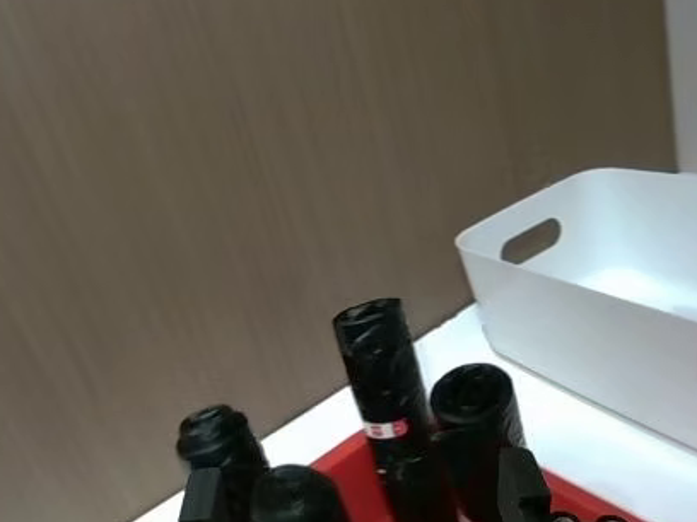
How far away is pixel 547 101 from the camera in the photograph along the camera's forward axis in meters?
0.742

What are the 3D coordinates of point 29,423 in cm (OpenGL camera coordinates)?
(-23.9, -12.3, -49.8)

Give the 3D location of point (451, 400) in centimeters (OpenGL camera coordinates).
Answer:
(4.9, -6.6, -32.1)

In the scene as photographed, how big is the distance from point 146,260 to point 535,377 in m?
0.341

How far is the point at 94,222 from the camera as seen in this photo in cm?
49.8

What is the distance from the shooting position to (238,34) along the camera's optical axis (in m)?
0.533

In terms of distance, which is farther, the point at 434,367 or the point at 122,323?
the point at 434,367

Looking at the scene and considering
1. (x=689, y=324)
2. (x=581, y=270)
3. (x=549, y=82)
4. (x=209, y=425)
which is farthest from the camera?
(x=549, y=82)

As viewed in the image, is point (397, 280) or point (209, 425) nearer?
point (209, 425)

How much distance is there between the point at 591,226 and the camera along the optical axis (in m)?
0.683

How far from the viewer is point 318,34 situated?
572mm

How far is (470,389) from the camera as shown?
32.3 cm

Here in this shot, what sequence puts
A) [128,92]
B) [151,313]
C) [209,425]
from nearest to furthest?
[209,425] → [128,92] → [151,313]

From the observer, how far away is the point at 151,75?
0.502 m

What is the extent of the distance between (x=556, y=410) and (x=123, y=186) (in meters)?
0.381

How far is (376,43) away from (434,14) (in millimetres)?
73

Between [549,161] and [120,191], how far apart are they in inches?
18.80

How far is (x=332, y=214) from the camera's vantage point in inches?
24.17

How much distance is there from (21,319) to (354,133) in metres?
0.317

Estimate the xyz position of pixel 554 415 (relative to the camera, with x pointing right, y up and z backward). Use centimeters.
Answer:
(16.3, -12.2, -53.5)

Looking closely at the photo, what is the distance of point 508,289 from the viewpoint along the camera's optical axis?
0.557m

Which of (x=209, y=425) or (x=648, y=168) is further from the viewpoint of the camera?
(x=648, y=168)

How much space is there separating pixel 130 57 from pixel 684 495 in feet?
1.588
